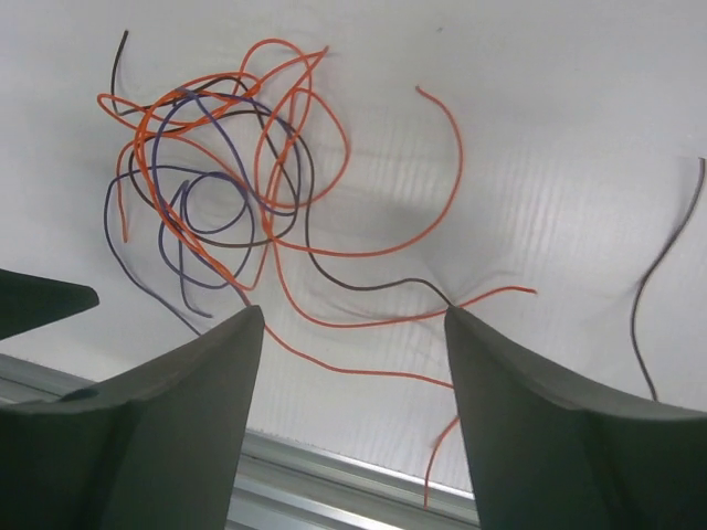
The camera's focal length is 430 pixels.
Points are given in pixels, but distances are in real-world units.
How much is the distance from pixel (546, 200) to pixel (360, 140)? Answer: 10.7cm
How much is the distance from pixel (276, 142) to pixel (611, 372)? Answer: 23.4cm
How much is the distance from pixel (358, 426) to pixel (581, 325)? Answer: 14.9cm
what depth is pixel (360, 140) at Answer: 24.9cm
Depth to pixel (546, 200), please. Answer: 23.4cm
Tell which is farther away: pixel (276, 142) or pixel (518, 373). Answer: Pixel (276, 142)
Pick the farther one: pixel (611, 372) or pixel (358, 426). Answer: Pixel (358, 426)
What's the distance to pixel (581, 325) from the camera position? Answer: 24.2cm
